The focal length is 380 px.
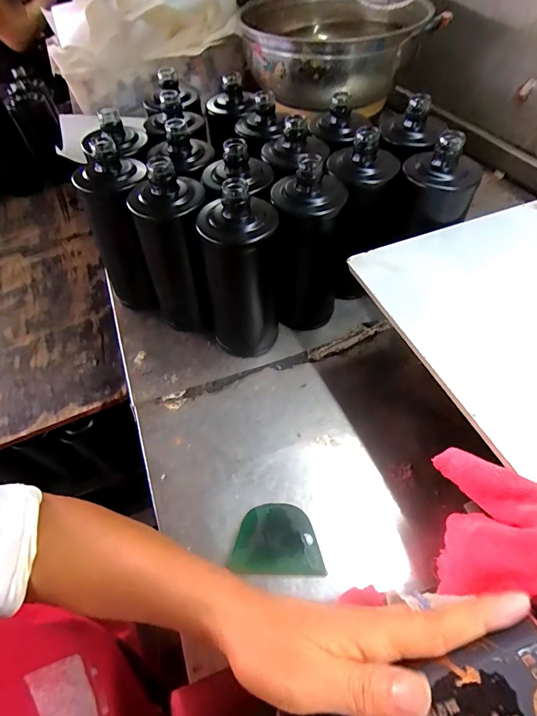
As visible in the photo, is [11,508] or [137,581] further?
[11,508]

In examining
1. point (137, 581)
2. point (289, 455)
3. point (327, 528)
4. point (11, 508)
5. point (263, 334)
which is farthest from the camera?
point (263, 334)

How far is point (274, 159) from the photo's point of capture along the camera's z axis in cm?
43.5

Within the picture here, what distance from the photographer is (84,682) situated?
252mm

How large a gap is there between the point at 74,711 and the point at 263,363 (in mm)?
331

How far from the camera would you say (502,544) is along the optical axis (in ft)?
0.740

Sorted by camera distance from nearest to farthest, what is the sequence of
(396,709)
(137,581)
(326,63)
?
(396,709)
(137,581)
(326,63)

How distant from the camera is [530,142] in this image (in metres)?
0.646

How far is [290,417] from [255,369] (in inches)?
3.08

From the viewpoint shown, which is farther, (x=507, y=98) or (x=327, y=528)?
(x=507, y=98)

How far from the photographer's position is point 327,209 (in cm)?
36.9

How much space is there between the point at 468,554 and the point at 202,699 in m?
0.193

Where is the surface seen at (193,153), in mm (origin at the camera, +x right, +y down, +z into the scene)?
(-85, -232, 433)

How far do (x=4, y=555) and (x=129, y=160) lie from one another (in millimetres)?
399

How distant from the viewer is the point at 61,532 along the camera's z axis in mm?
277

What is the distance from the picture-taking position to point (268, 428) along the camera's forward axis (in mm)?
406

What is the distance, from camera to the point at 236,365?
0.460 m

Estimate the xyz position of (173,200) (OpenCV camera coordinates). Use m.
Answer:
(-0.093, -0.154, 0.375)

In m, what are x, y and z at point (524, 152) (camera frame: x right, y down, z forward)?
(0.441, -0.353, 0.657)

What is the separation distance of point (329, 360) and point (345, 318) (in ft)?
0.235

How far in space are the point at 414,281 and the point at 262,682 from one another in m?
0.343

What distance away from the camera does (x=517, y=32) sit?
0.586 m

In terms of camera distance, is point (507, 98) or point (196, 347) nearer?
point (196, 347)
